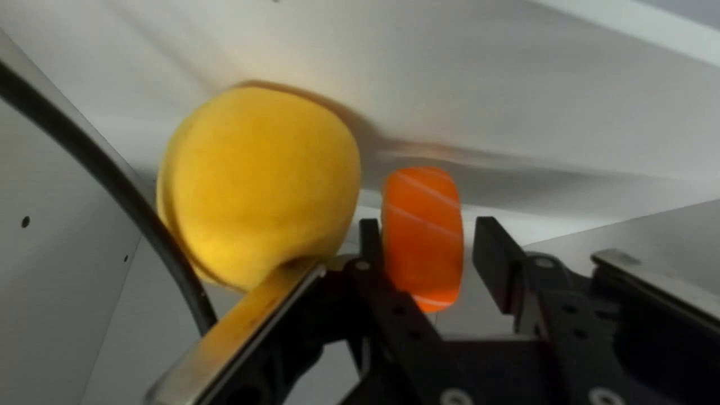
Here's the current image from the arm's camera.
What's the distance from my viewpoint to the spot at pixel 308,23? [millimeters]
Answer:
101 mm from the camera.
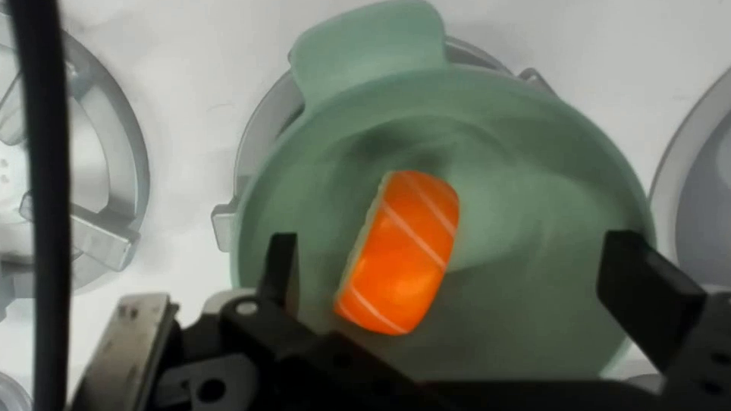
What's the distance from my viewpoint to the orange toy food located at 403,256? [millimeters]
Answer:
164 mm from the camera.
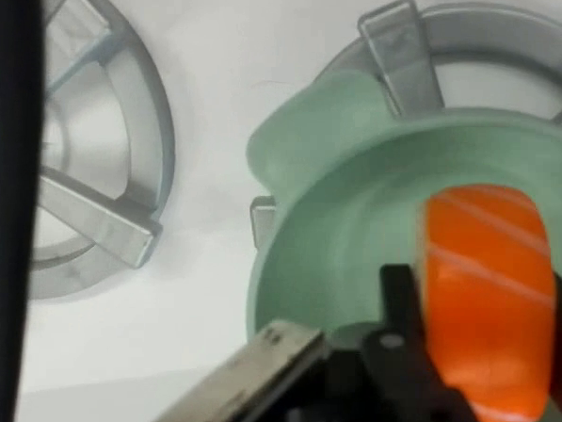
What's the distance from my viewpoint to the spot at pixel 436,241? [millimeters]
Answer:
148 mm from the camera.
